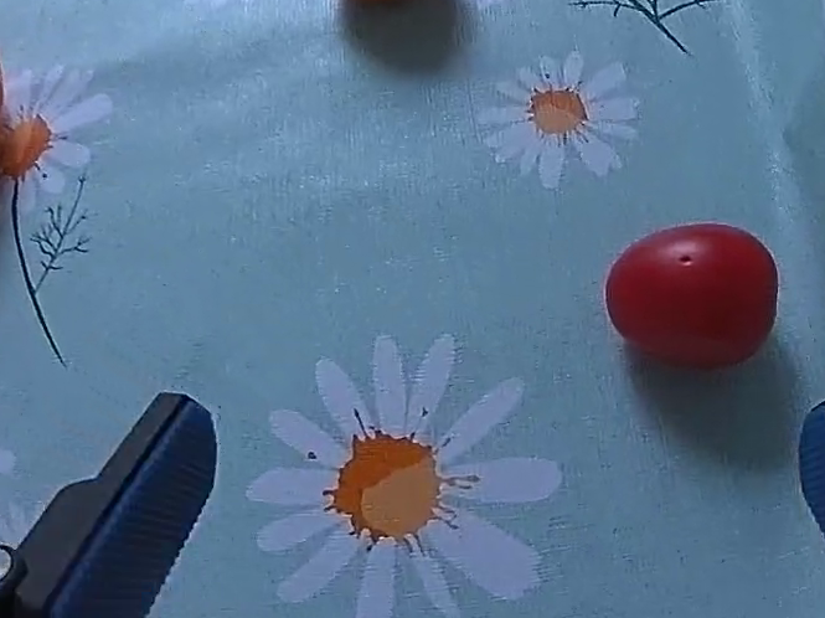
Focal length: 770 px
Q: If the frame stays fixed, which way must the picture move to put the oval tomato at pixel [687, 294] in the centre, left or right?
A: Left.
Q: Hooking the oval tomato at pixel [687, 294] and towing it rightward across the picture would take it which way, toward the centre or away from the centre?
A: Away from the centre.
